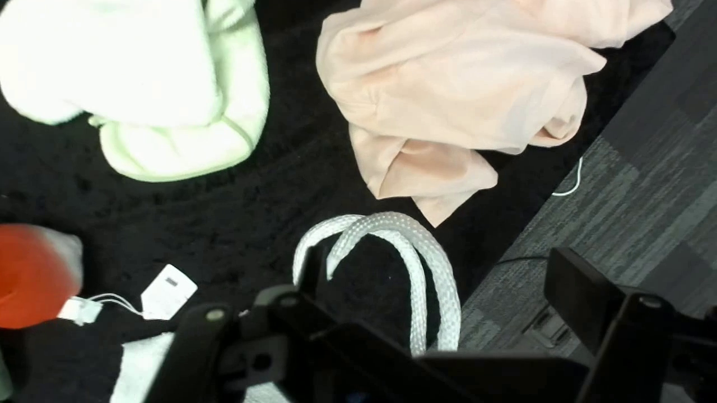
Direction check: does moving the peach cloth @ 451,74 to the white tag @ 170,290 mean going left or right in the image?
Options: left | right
left

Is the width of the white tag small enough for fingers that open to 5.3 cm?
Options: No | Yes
Yes

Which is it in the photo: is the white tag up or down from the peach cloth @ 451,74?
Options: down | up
down

